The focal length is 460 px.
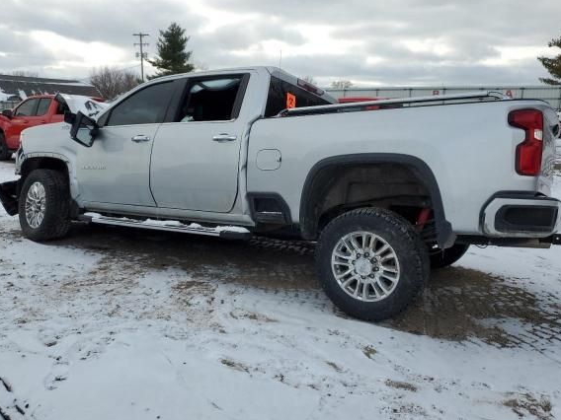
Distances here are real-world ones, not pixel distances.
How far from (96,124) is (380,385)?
148 inches

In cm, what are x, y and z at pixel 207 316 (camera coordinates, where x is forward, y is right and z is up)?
(324, -50, -74)

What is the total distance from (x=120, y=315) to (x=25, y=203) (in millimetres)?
2739

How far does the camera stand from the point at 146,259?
460cm

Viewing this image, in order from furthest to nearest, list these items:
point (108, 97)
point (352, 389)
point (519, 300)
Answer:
1. point (108, 97)
2. point (519, 300)
3. point (352, 389)

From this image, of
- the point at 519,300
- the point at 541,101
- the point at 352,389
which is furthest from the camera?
the point at 519,300

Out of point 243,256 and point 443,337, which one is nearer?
point 443,337

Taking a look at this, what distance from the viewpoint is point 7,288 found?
3636mm

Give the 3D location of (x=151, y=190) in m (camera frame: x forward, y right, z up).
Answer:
(4.34, -1.20, 0.18)

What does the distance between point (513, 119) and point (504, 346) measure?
144cm

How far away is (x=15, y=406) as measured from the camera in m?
2.14

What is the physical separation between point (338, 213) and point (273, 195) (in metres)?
0.58

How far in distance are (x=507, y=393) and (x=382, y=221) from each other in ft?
4.05

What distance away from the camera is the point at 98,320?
10.1 ft

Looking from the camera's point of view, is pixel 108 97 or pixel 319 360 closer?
pixel 319 360

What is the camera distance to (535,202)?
273 centimetres

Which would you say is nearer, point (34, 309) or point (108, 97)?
point (34, 309)

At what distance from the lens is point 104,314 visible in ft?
10.5

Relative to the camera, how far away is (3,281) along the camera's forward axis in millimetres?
3784

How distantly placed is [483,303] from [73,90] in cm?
7654

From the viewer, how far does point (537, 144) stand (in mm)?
2738

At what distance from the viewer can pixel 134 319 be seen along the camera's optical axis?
313cm

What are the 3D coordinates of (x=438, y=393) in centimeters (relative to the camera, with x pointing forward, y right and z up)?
(242, 81, -95)
